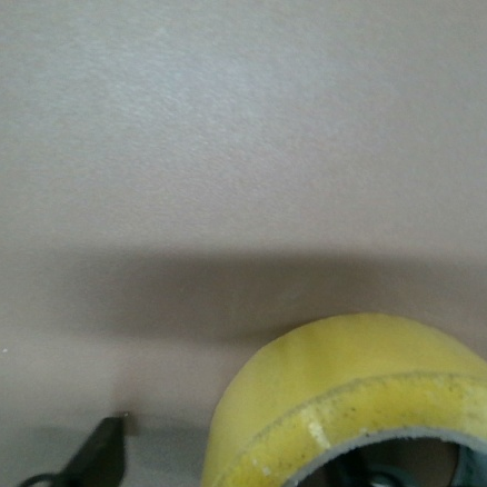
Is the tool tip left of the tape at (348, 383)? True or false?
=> true
